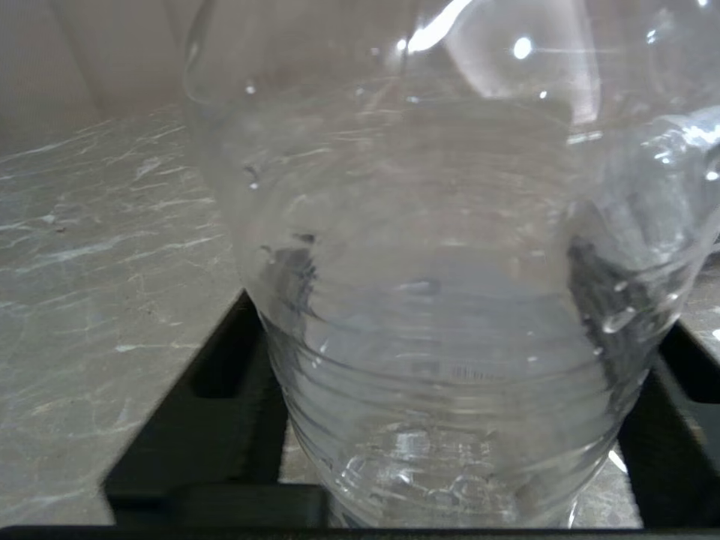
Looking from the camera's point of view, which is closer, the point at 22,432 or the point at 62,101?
the point at 22,432

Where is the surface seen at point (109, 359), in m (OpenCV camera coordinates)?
(-0.100, 0.036, 0.203)

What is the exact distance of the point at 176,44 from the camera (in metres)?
0.40

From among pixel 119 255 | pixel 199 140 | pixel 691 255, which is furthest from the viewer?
pixel 199 140

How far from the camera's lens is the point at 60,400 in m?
0.19

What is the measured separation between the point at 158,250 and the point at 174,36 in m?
0.23

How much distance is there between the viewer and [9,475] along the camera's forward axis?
0.17 m

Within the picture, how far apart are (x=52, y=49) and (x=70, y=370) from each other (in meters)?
0.28

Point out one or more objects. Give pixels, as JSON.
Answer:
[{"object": "standing bottle", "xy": [475, 226]}]

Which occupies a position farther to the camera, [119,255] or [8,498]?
[119,255]

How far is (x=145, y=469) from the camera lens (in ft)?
0.22

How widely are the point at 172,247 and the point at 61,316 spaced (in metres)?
0.06

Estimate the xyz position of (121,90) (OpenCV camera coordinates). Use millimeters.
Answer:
(-189, -143, 403)

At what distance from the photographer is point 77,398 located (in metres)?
0.19

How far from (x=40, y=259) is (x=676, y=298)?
30.6 cm

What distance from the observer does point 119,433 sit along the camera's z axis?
175 millimetres

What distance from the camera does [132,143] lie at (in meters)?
0.37

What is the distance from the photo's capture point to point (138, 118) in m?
0.40
